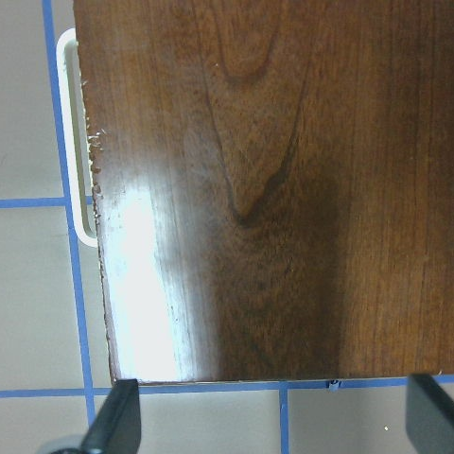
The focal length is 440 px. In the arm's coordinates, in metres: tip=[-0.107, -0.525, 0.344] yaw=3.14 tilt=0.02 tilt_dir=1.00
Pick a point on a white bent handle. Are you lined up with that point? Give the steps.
White bent handle: pixel (67, 40)
Going straight down, the gripper lands at: (256, 286)
Gap right in the image ≈ -0.136 m
Gap up in the image ≈ 0.180 m
Image right, in the arm's axes = (cos(yaw), sin(yaw)) = (cos(3.14), sin(3.14)) = (-1.000, 0.002)
Image up, in the arm's axes = (-sin(yaw), cos(yaw)) = (-0.002, -1.000)
Move = gap right × image right + gap up × image up = -0.136 × (-1.000, 0.002) + 0.180 × (-0.002, -1.000) = (0.136, -0.180) m
Goal = tip + move = (-0.107, -0.525) + (0.136, -0.180) = (0.029, -0.705) m
Distance to move = √(0.136² + (-0.180)²) = 0.226 m
Lined up (within 0.02 m)? 0.226 ≥ 0.02, so no
